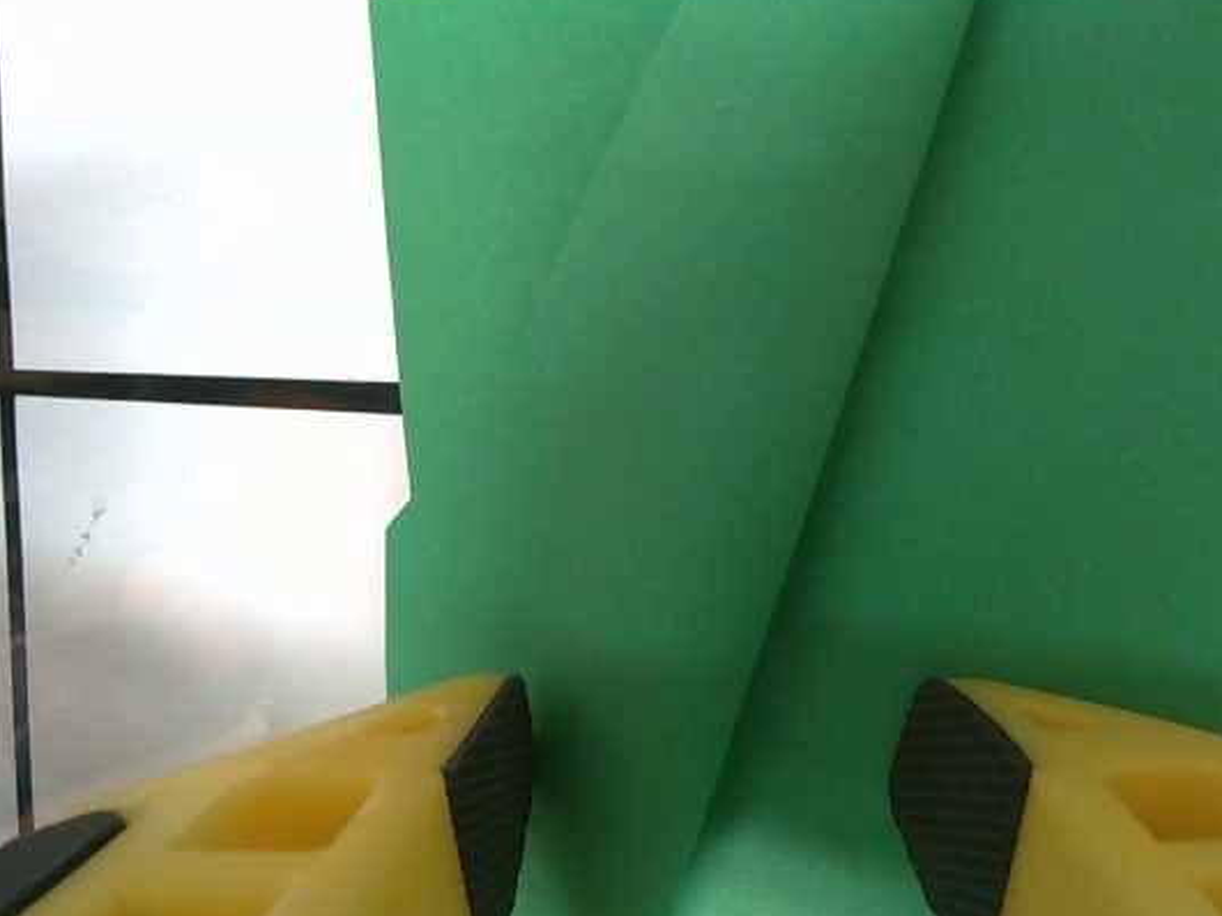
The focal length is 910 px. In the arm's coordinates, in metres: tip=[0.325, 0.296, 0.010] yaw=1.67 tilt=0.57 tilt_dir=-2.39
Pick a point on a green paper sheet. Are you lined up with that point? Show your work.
Green paper sheet: at (661, 153)
Going straight down, the gripper lands at: (735, 718)
Error right in the image ≈ -0.004 m
Error up in the image ≈ 0.057 m
Image right, in the arm's axes = (cos(yaw), sin(yaw)) = (cos(1.67), sin(1.67)) = (-0.099, 0.995)
Image up, in the arm's axes = (-sin(yaw), cos(yaw)) = (-0.995, -0.099)
Move = error right × image right + error up × image up = -0.004 × (-0.099, 0.995) + 0.057 × (-0.995, -0.099) = (-0.056, -0.010) m
Goal = tip + move = (0.325, 0.296) + (-0.056, -0.010) = (0.269, 0.286) m
Length of the move = √((-0.056)² + (-0.010)²) = 0.057 m
Lined up (within 0.02 m)? 0.057 ≥ 0.02, so no
